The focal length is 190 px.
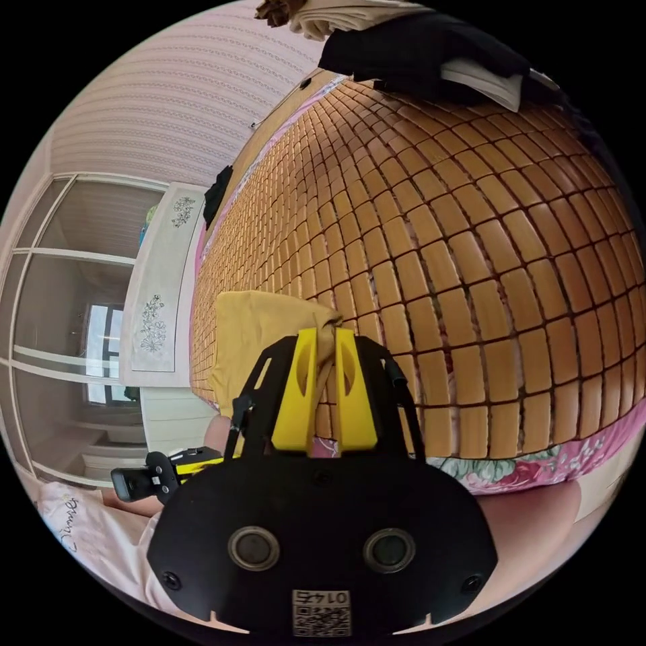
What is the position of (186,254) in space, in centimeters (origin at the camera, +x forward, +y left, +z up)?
(131.1, 120.1, 67.6)

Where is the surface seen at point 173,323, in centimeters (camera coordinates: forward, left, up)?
(119.4, 116.8, 7.1)

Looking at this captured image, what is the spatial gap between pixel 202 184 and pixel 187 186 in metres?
0.173

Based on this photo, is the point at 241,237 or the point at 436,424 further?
the point at 241,237

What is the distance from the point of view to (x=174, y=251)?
1.241 m

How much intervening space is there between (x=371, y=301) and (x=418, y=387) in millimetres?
90

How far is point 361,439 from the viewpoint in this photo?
2.36 inches

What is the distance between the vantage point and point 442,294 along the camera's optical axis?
0.427 feet

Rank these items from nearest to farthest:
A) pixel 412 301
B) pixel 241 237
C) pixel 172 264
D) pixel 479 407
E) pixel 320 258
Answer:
pixel 479 407, pixel 412 301, pixel 320 258, pixel 241 237, pixel 172 264

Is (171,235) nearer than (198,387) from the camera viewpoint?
No

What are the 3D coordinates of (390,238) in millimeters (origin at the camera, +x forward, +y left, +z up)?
(164, -64, 91)

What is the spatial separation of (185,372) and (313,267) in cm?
147.3

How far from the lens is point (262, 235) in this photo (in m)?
0.402

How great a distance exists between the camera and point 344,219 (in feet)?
0.684

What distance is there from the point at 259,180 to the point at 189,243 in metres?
1.320

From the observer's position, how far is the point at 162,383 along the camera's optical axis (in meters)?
1.060

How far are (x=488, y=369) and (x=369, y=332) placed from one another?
0.351 ft

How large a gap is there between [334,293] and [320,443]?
0.603 feet

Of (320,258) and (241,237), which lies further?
(241,237)

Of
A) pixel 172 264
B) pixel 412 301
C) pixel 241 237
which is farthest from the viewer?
pixel 172 264

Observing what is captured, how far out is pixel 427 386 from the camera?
0.438 ft

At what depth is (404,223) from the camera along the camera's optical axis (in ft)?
0.504

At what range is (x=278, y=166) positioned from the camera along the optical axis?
15.96 inches
